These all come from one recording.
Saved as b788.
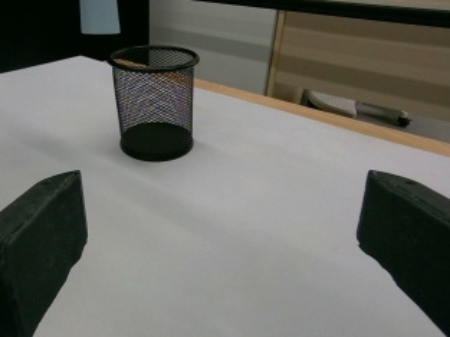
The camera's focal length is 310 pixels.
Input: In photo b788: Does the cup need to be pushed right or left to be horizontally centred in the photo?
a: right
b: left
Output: a
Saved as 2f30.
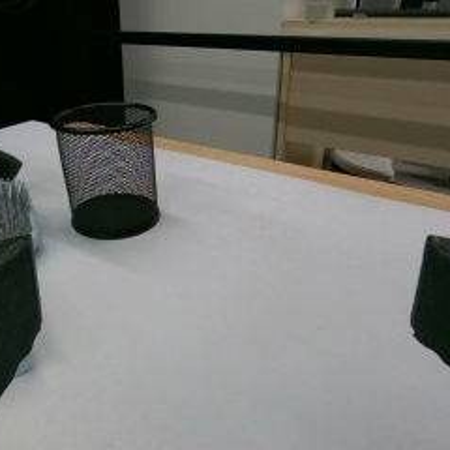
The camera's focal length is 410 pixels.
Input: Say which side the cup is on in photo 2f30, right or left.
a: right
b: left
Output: b
